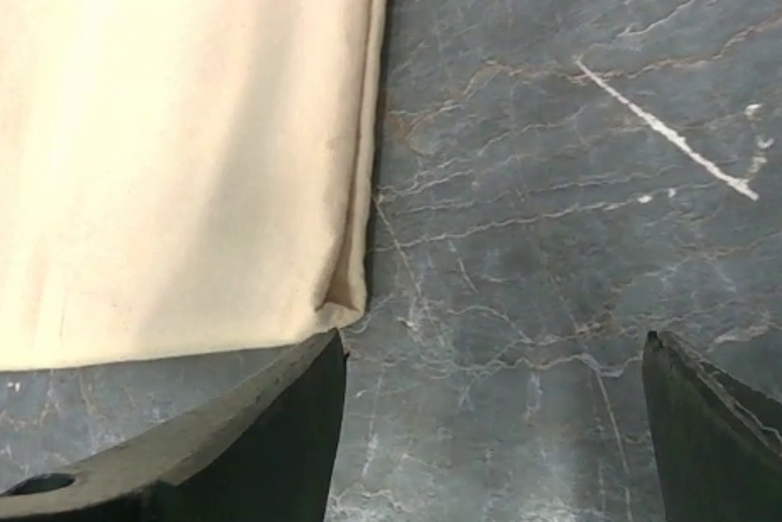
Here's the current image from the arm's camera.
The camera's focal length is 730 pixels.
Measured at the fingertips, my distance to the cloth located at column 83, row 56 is 30.3cm.
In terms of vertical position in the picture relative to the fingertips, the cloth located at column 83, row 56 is further up.
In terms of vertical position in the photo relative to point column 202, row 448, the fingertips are further up.
